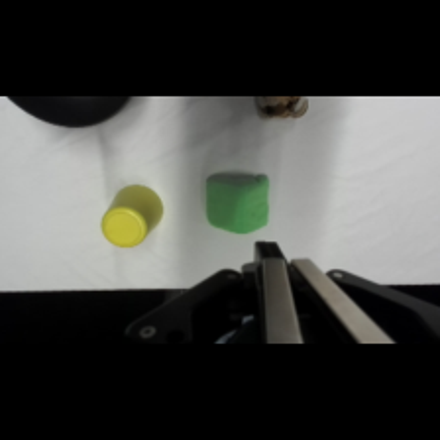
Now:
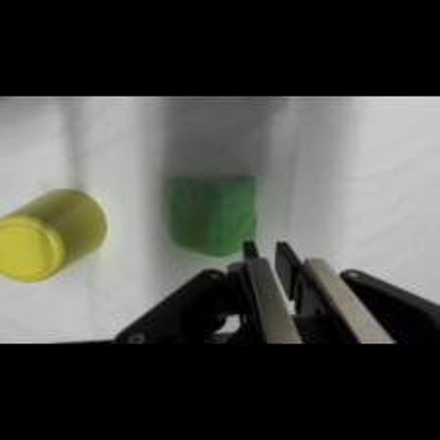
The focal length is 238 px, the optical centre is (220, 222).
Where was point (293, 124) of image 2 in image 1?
[298, 138]
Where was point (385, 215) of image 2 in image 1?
[367, 204]
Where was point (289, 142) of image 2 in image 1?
[295, 150]
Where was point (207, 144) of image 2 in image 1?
[234, 153]
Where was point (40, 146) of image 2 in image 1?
[120, 155]
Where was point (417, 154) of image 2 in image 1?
[394, 158]
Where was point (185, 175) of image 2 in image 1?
[218, 175]
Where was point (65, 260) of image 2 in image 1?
[146, 234]
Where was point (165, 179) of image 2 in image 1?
[204, 178]
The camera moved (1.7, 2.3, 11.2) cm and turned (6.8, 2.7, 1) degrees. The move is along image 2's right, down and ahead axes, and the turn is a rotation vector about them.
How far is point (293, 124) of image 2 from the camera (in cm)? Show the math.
Same point in image 1: (298, 138)
Lens distortion: small
With the camera's turn undone = (298, 138) rotated by (-6.8, -2.7, -1) degrees = (282, 168)
Disparity in y = 168 - 124 = 44 px
Pixels from centre = 168 - 222 = -54 px
Depth = (focal length * move down - pixels from centre * move ahead) / disparity = (238 * 2.3 - (-54) * 11.2) / 44 = (547.4 - (-604.8)) / 44 = 1152.2 / 44 = 26.2 cm
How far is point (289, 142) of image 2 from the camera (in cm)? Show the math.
Same point in image 1: (295, 150)
Lens distortion: small
With the camera's turn undone = (295, 150) rotated by (-6.8, -2.7, -1) degrees = (280, 180)
Disparity in y = 180 - 142 = 38 px
Pixels from centre = 180 - 222 = -42 px
Depth = (focal length * move down - pixels from centre * move ahead) / disparity = (238 * 2.3 - (-42) * 11.2) / 38 = (547.4 - (-470.4)) / 38 = 1017.8 / 38 = 26.8 cm
